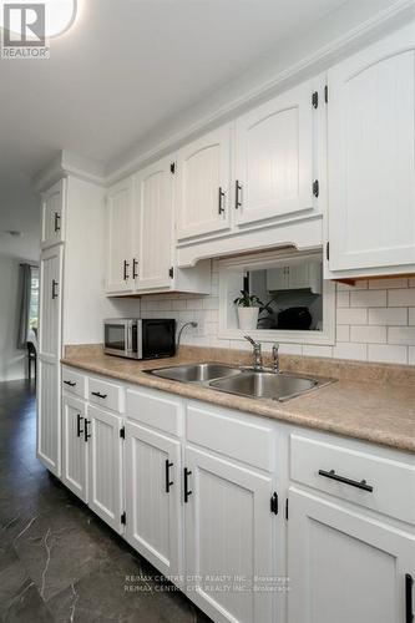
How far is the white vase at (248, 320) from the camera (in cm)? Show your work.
Opposite edges: (248, 306), (248, 331)
True size ≈ 15.2 cm
Size in pixels = 331 - 306 = 25 px
Focal length ≈ 310 px
Distance = focal length * true size / size in pixels = 310 * 15.2 / 25 = 188.5 cm
